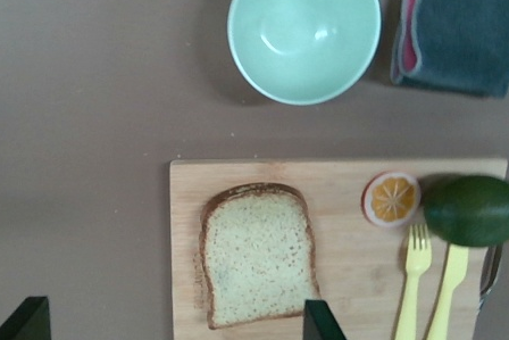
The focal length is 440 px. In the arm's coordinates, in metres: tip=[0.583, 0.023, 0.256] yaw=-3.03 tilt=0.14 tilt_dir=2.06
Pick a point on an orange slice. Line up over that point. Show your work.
Orange slice: pixel (391, 197)
Spot straight below the gripper: (180, 146)
Gap right in the image ≈ 0.201 m
Gap up in the image ≈ -0.052 m
Image right, in the arm's axes = (cos(yaw), sin(yaw)) = (cos(-3.03), sin(-3.03)) = (-0.994, -0.111)
Image up, in the arm's axes = (-sin(yaw), cos(yaw)) = (0.111, -0.994)
Move = gap right × image right + gap up × image up = 0.201 × (-0.994, -0.111) + (-0.052) × (0.111, -0.994) = (-0.206, 0.029) m
Target = tip + move = (0.583, 0.023) + (-0.206, 0.029) = (0.377, 0.052) m
Distance to move = √((-0.206)² + 0.029²) = 0.208 m
Lined up before moving (within 0.02 m)? 0.208 ≥ 0.02, so no
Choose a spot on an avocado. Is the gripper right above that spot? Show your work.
Avocado: pixel (474, 210)
Spot straight below the gripper: (180, 146)
Gap right in the image ≈ 0.249 m
Gap up in the image ≈ -0.046 m
Image right, in the arm's axes = (cos(yaw), sin(yaw)) = (cos(-3.03), sin(-3.03)) = (-0.994, -0.111)
Image up, in the arm's axes = (-sin(yaw), cos(yaw)) = (0.111, -0.994)
Move = gap right × image right + gap up × image up = 0.249 × (-0.994, -0.111) + (-0.046) × (0.111, -0.994) = (-0.253, 0.018) m
Target = tip + move = (0.583, 0.023) + (-0.253, 0.018) = (0.330, 0.041) m
Distance to move = √((-0.253)² + 0.018²) = 0.254 m
Lined up (within 0.02 m)? 0.254 ≥ 0.02, so no
